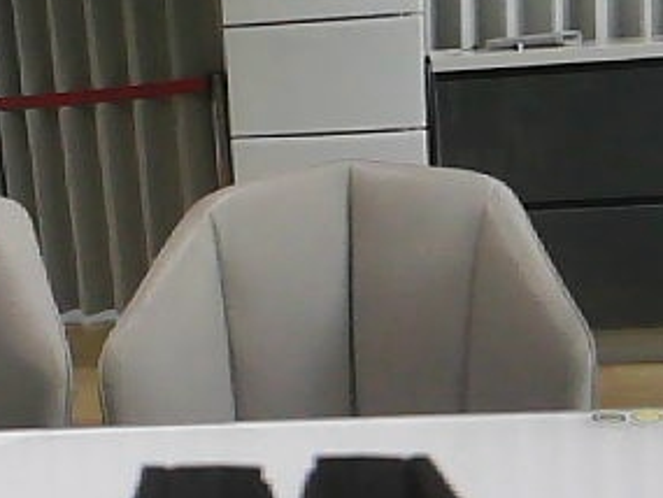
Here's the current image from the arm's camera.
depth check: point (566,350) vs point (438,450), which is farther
point (566,350)

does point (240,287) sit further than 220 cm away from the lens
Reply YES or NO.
NO

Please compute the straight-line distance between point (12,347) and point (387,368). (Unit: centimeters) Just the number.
38.2

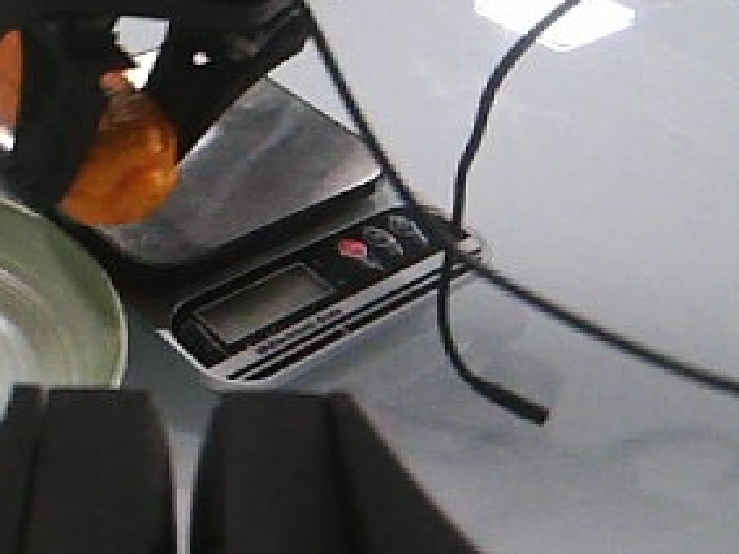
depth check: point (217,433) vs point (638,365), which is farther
point (638,365)

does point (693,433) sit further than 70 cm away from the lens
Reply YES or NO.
NO

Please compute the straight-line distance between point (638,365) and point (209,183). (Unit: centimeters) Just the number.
18.4

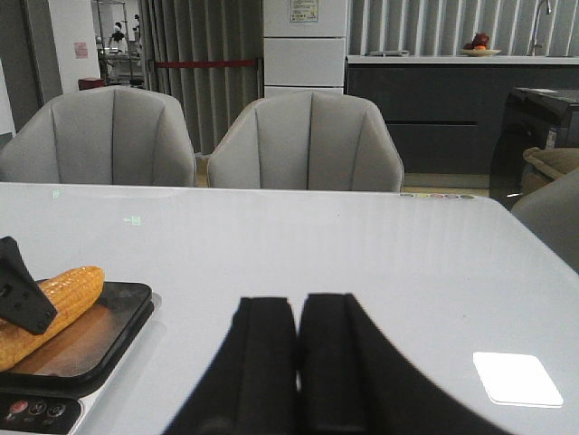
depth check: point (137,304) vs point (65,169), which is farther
point (65,169)

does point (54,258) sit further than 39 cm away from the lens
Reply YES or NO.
YES

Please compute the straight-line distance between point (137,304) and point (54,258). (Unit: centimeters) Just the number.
25.2

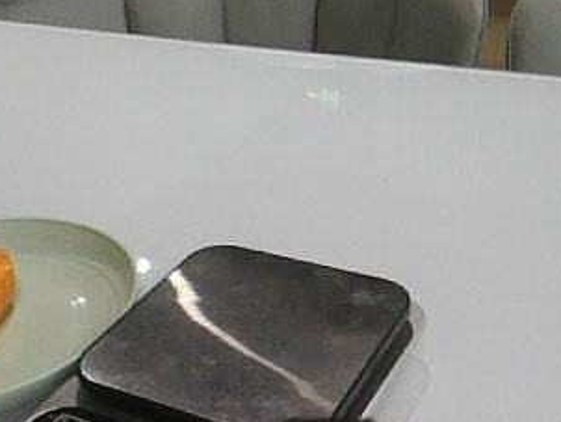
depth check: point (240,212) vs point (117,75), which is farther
point (117,75)

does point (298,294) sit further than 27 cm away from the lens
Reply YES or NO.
YES

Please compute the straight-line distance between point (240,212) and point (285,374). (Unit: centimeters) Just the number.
24.5

